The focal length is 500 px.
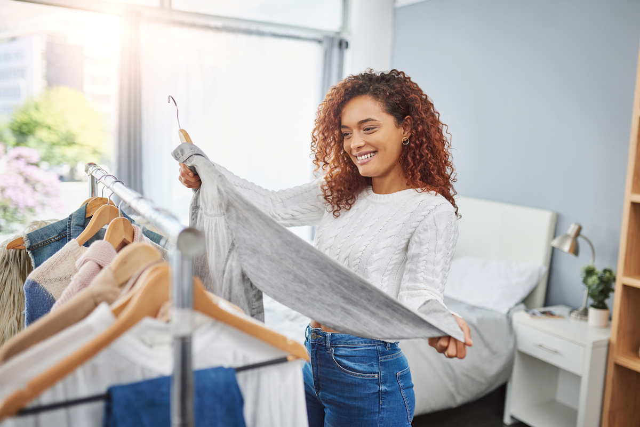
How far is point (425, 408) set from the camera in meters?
2.24

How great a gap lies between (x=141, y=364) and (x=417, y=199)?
29.9 inches

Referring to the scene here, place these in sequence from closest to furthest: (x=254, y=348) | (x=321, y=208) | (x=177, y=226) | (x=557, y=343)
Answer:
(x=177, y=226)
(x=254, y=348)
(x=321, y=208)
(x=557, y=343)

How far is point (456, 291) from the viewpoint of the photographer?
9.16 ft

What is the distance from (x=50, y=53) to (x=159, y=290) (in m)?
3.46

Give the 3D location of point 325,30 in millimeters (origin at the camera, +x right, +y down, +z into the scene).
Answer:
(41, -1489, 4039)

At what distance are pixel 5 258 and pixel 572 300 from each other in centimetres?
260

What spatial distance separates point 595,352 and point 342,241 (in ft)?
5.04

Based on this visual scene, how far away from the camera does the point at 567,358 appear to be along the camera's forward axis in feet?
7.29

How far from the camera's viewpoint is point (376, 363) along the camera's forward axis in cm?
113

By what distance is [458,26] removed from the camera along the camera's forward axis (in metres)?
3.37

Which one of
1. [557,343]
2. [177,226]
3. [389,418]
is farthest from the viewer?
[557,343]

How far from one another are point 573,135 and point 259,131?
2.22m

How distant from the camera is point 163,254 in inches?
45.8

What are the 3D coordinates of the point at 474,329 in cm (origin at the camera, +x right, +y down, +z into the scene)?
(75, 56, 240)

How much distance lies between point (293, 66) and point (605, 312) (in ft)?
9.23

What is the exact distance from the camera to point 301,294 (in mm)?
904

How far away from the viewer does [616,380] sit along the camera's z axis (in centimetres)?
217

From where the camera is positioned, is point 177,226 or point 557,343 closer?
point 177,226

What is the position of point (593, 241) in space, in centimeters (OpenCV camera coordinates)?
(140, 14, 254)

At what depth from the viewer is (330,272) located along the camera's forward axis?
2.94 feet

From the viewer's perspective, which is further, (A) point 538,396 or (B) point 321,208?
(A) point 538,396

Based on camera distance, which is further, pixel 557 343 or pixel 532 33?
pixel 532 33
